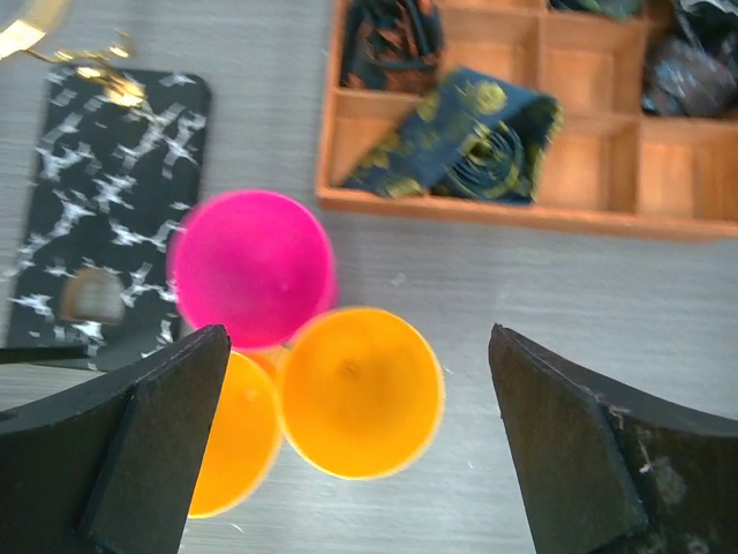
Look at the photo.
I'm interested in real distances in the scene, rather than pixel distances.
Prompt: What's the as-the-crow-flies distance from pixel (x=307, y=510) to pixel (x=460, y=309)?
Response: roughly 8.4 in

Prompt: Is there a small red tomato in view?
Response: no

